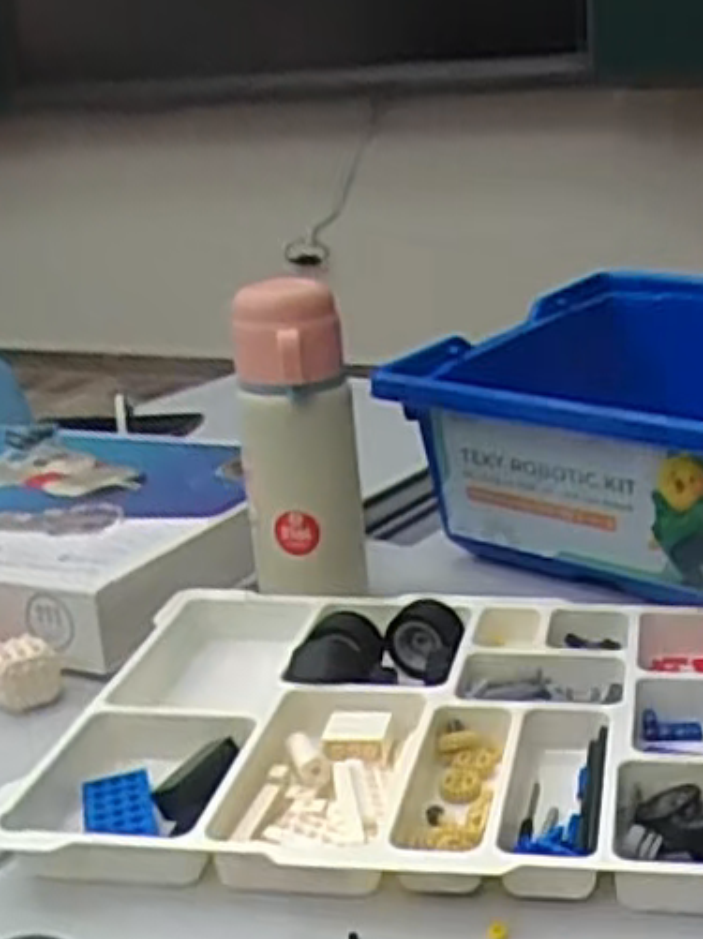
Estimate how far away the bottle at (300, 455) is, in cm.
75.0
